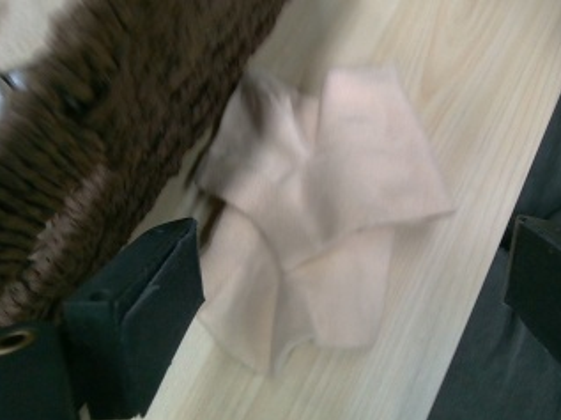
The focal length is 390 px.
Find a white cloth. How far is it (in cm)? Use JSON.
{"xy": [321, 171], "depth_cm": 19.0}
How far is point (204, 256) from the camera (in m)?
0.175
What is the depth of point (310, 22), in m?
0.199
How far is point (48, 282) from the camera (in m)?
0.105
